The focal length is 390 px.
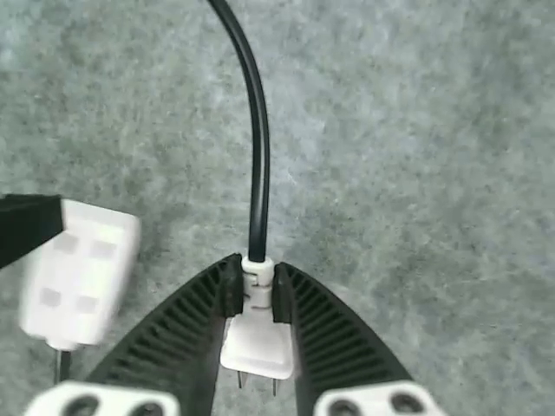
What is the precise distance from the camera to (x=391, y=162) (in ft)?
0.516

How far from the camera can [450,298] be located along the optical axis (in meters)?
0.161

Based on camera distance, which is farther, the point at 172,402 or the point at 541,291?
the point at 541,291

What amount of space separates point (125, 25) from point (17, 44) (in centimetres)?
4.3

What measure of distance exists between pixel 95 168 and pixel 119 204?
17mm

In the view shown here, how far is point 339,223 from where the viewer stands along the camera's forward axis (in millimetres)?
159

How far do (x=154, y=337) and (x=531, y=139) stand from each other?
156mm

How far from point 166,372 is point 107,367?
0.012 m

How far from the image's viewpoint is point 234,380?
0.536 ft

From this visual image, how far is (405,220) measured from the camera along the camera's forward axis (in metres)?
0.159

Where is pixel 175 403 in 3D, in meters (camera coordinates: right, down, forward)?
(-0.020, 0.036, 0.072)

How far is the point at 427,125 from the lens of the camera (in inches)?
6.16

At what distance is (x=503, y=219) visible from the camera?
0.159 metres

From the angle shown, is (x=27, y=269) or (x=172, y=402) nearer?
(x=172, y=402)

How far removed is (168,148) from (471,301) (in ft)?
0.452

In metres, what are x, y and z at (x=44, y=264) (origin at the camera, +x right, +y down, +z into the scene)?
(-0.087, 0.020, 0.140)

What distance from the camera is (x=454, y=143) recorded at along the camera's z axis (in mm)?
157

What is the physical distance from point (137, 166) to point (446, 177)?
0.124 metres

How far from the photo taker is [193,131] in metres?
0.156

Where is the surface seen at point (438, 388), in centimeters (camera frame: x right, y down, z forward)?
(6.4, 7.6, 16.4)

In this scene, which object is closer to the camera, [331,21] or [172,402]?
[172,402]
